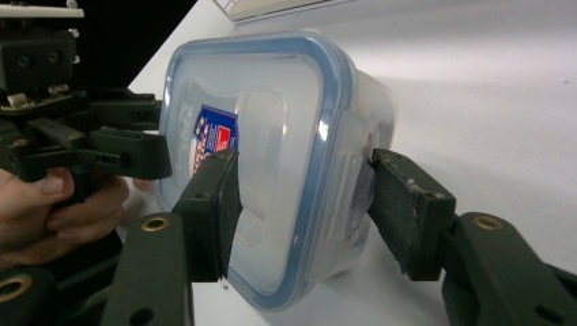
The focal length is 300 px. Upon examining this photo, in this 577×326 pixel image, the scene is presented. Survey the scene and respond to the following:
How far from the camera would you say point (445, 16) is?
17.0 cm

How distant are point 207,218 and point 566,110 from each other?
5.30 inches

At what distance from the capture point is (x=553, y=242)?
3.72 inches

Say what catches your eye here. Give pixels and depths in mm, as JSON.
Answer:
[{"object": "lid", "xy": [259, 155], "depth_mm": 102}, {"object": "side latch", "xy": [350, 184], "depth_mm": 90}]

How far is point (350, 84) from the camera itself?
8.0 cm

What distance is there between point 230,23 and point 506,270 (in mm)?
393

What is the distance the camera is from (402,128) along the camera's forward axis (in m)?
0.150

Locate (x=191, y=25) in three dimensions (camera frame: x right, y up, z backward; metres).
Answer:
(-0.156, 0.222, -0.475)

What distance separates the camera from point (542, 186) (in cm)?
10.3

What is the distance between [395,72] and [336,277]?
119 millimetres

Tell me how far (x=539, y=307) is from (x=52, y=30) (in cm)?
25.2

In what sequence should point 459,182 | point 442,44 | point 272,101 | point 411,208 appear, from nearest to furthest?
point 411,208 < point 272,101 < point 459,182 < point 442,44

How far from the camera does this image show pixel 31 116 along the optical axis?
16.7cm

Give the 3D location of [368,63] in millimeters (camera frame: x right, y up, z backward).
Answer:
(51, 64, -189)

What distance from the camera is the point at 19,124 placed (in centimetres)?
16.3

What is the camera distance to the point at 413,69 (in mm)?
165

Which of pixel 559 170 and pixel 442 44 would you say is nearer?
pixel 559 170

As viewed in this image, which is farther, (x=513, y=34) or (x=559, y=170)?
(x=513, y=34)
